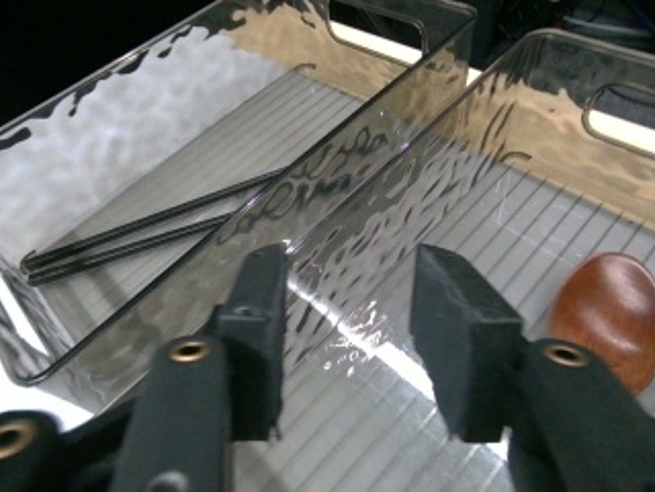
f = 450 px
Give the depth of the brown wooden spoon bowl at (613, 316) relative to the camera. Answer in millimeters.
179 mm
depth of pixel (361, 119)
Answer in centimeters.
19.6 cm
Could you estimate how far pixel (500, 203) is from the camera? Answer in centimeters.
24.9 cm
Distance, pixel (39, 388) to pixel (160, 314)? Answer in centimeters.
4.4 cm
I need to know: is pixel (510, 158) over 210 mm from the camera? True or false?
True
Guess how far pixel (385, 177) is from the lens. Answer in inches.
7.0 in
